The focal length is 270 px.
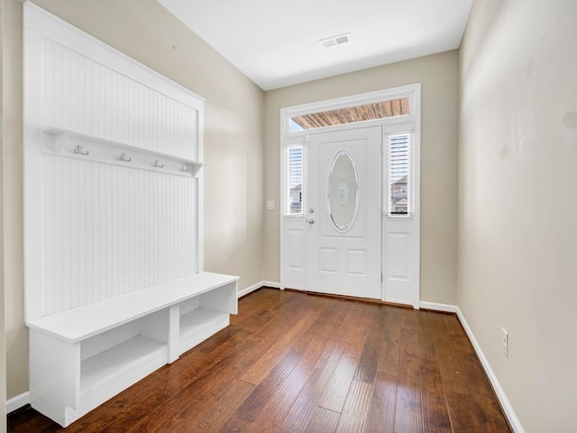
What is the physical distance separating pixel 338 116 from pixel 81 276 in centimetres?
308

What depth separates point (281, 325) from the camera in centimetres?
258

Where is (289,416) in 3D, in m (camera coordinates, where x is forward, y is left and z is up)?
(1.43, -0.01, -1.06)

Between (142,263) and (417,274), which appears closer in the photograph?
(142,263)

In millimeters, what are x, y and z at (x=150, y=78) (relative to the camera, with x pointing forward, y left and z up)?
(2242, 1117, 1122)

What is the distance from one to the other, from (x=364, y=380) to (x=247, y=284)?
207cm

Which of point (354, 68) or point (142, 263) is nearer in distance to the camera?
point (142, 263)

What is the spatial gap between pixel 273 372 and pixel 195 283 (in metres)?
1.00

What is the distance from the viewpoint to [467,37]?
2398 mm

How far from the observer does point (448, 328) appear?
8.11 feet

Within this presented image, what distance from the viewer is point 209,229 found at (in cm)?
291

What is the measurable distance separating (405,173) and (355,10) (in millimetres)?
1670

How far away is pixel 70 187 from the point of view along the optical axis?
1.74m

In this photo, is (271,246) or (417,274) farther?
(271,246)

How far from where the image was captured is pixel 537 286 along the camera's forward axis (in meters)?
1.13

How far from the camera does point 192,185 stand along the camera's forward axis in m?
2.66

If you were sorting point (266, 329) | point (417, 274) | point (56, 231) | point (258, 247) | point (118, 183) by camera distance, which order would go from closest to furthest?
point (56, 231) → point (118, 183) → point (266, 329) → point (417, 274) → point (258, 247)

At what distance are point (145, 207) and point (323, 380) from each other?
6.06ft

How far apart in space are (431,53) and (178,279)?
3.48 metres

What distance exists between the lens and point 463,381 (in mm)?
1679

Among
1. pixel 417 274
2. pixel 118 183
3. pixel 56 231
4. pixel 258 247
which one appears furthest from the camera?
pixel 258 247

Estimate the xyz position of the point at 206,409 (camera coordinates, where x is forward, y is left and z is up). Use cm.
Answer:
(150, 45, -105)

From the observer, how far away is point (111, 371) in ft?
5.40
